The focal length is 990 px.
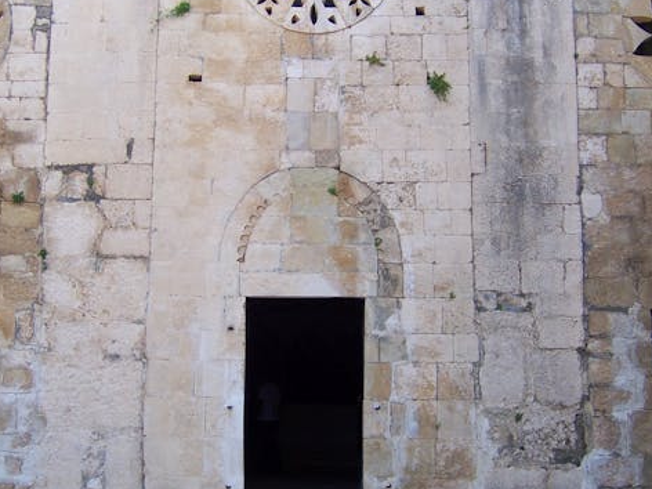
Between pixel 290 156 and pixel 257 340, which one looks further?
pixel 257 340

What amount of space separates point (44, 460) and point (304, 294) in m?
2.80

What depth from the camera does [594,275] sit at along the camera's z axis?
30.6ft

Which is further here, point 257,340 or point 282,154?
point 257,340

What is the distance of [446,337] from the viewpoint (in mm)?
9186

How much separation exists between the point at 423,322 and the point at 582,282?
5.08ft

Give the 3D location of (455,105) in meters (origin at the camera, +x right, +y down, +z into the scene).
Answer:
(1.24, -1.33, 9.46)

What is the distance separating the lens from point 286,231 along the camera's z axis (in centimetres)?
928

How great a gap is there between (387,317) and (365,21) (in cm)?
288

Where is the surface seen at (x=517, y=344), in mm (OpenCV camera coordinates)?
(1769, 925, 9196)

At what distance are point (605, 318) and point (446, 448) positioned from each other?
6.33ft

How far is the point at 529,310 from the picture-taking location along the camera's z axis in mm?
9245

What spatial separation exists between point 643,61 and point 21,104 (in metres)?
6.05

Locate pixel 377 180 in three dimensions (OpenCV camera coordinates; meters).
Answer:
(0.49, -0.61, 9.35)

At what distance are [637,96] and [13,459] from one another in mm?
6814

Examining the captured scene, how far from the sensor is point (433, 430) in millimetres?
9048

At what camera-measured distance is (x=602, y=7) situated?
31.9 feet

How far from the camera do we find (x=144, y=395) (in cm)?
905

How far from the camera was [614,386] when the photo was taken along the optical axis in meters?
9.22

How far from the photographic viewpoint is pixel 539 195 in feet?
30.7
